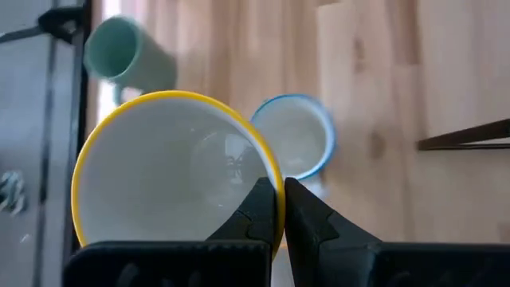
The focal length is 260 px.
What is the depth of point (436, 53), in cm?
31.6
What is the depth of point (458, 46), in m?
0.31
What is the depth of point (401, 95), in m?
0.32
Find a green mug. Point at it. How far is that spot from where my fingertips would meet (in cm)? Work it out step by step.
Where the fingertips would meet: at (280, 191), depth: about 11.0 cm
Green mug: at (124, 58), depth: about 38.7 cm
Ahead = object depth - fingertip depth = 38.7 - 11.0 = 27.7 cm
Right of the fingertips: about -21.0 cm
Down from the fingertips: about -15.1 cm
Straight-line distance = sqrt(ahead^2 + right^2 + down^2) = sqrt(27.7^2 + (-21.0)^2 + (-15.1)^2) = 37.9 cm
